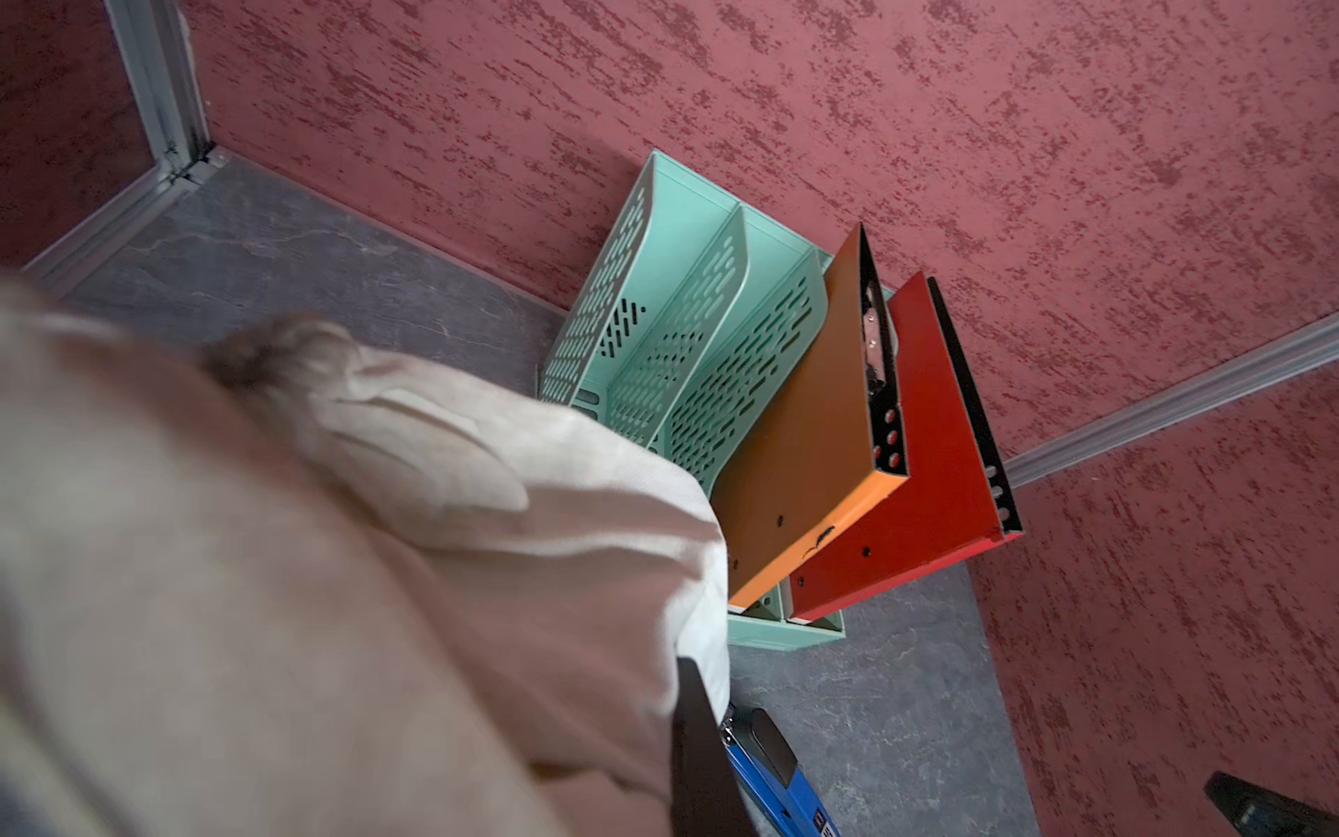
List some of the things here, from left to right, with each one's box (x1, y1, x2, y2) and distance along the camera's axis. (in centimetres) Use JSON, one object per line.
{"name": "mint green file holder", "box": [538, 151, 831, 494], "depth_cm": 40.3}
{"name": "orange binder", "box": [711, 226, 908, 608], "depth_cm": 29.7}
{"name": "blue stapler", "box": [721, 704, 839, 837], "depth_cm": 41.2}
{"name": "mint green file holder", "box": [727, 585, 846, 651], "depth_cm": 43.0}
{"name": "orange binder", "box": [790, 274, 1022, 621], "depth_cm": 30.9}

